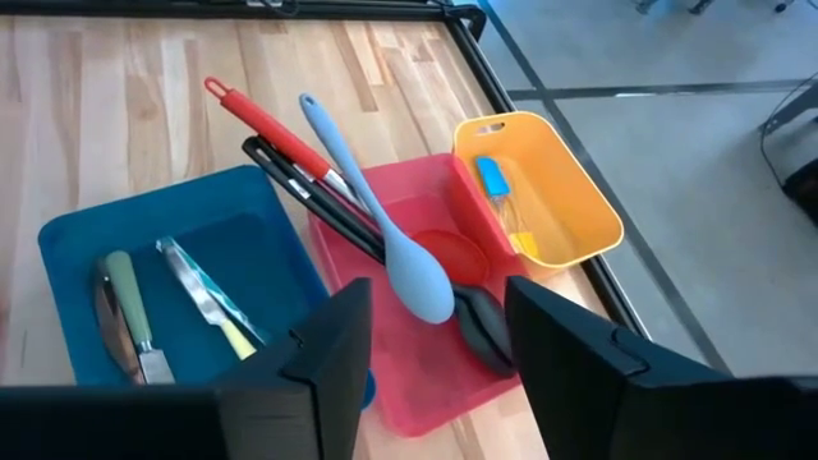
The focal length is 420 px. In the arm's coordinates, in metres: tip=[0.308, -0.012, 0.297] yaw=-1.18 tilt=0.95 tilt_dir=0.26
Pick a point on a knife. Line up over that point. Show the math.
Knife: pixel (128, 313)
Going straight down, the gripper lands at: (354, 436)
Gap right in the image ~ -0.207 m
Gap up in the image ~ 0.089 m
Image right, in the arm's axes = (cos(yaw), sin(yaw)) = (cos(-1.18), sin(-1.18)) = (0.381, -0.925)
Image up, in the arm's axes = (-sin(yaw), cos(yaw)) = (0.925, 0.381)
Move = gap right * image right + gap up * image up = -0.207 * (0.381, -0.925) + 0.089 * (0.925, 0.381) = (0.003, 0.225) m
Target = tip + move = (0.308, -0.012) + (0.003, 0.225) = (0.311, 0.213) m
Length of the move = sqrt(0.003**2 + 0.225**2) = 0.225 m
Lined up already (within 0.02 m)? 0.225 >= 0.02, so no
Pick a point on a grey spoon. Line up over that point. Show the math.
Grey spoon: pixel (382, 219)
Going straight down, the gripper lands at: (354, 436)
Gap right in the image ~ 0.008 m
Gap up in the image ~ 0.182 m
Image right, in the arm's axes = (cos(yaw), sin(yaw)) = (cos(-1.18), sin(-1.18)) = (0.381, -0.925)
Image up, in the arm's axes = (-sin(yaw), cos(yaw)) = (0.925, 0.381)
Move = gap right * image right + gap up * image up = 0.008 * (0.381, -0.925) + 0.182 * (0.925, 0.381) = (0.171, 0.062) m
Target = tip + move = (0.308, -0.012) + (0.171, 0.062) = (0.479, 0.050) m
Length of the move = sqrt(0.171**2 + 0.062**2) = 0.182 m
Lined up already (within 0.02 m)? 0.182 >= 0.02, so no
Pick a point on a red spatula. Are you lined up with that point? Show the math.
Red spatula: pixel (276, 128)
Going straight down, the gripper lands at: (354, 436)
Gap right in the image ~ -0.097 m
Gap up in the image ~ 0.237 m
Image right, in the arm's axes = (cos(yaw), sin(yaw)) = (cos(-1.18), sin(-1.18)) = (0.381, -0.925)
Image up, in the arm's axes = (-sin(yaw), cos(yaw)) = (0.925, 0.381)
Move = gap right * image right + gap up * image up = -0.097 * (0.381, -0.925) + 0.237 * (0.925, 0.381) = (0.182, 0.180) m
Target = tip + move = (0.308, -0.012) + (0.182, 0.180) = (0.490, 0.168) m
Length of the move = sqrt(0.182**2 + 0.180**2) = 0.256 m
Lined up (within 0.02 m)? 0.256 >= 0.02, so no
